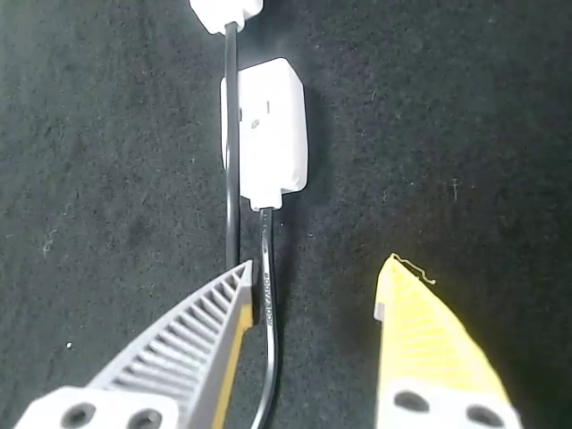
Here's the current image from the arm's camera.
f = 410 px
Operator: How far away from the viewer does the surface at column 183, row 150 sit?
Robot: approximately 18.9cm
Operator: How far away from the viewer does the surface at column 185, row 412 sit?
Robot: approximately 7.2cm
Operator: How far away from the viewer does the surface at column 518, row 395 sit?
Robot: approximately 12.3cm
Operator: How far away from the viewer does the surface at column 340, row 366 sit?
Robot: approximately 14.3cm
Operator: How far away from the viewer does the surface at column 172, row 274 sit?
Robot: approximately 17.7cm
